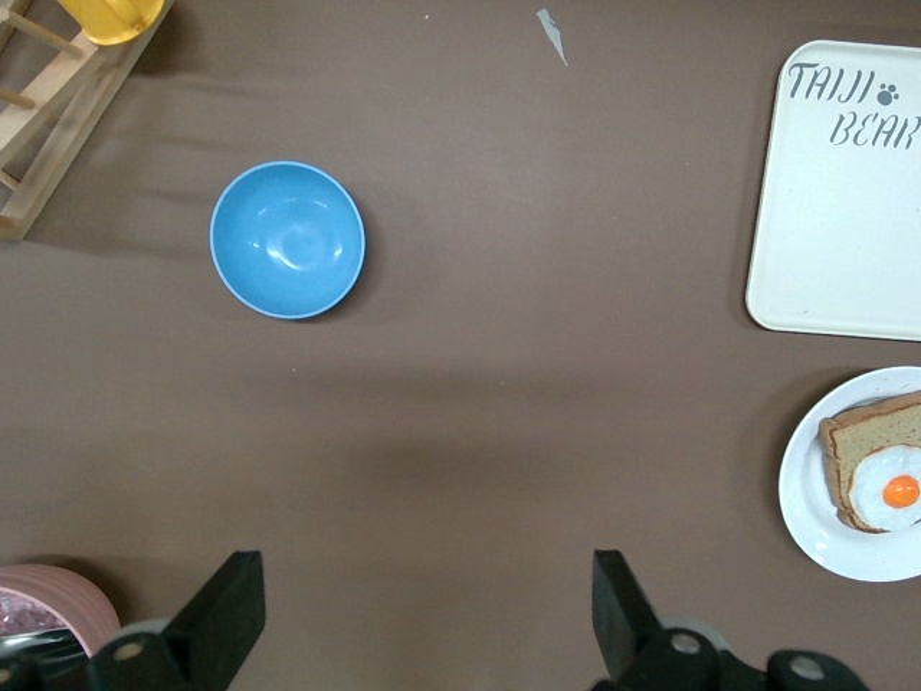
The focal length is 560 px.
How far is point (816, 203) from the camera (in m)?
0.528
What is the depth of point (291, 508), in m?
0.573
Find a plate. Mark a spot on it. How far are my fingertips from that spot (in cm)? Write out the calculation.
Where the fingertips would meet: at (430, 562), depth ~ 16.4 cm
Plate: at (836, 251), depth ~ 53.5 cm
Forward = object depth - fingertip depth = 53.5 - 16.4 = 37.1 cm
Right of the fingertips ~ 37.0 cm
Down from the fingertips ~ -16.0 cm
Total distance = sqrt(forward**2 + right**2 + down**2) = sqrt(37.1**2 + 37.0**2 + (-16.0)**2) = 54.8 cm
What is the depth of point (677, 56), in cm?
50.8
